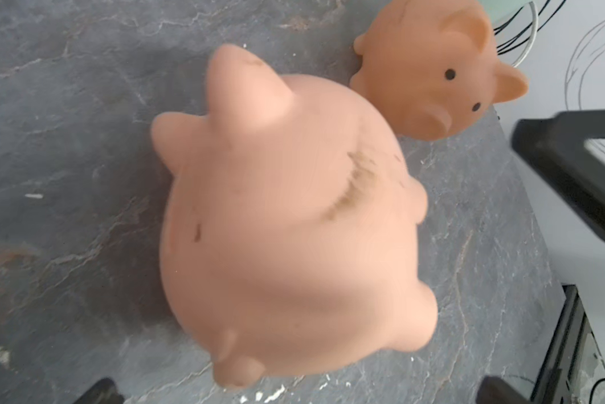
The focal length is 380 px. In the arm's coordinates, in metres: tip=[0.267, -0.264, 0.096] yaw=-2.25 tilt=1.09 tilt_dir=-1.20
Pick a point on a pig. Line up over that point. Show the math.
Pig: at (286, 225)
Spot straight below the gripper: (206, 376)
Gap right in the picture ≈ -0.002 m
Gap up in the picture ≈ 0.039 m
Picture right, in the arm's axes = (cos(yaw), sin(yaw)) = (cos(-2.25), sin(-2.25)) = (-0.628, -0.778)
Picture up, in the arm's axes = (-sin(yaw), cos(yaw)) = (0.778, -0.628)
Move = gap right · picture right + gap up · picture up = -0.002 · (-0.628, -0.778) + 0.039 · (0.778, -0.628) = (0.032, -0.023) m
Goal = tip + move = (0.267, -0.264) + (0.032, -0.023) = (0.299, -0.287) m
Distance to move = √(0.032² + (-0.023)²) = 0.039 m
Lined up before the move (within 0.02 m)? 0.039 ≥ 0.02, so no
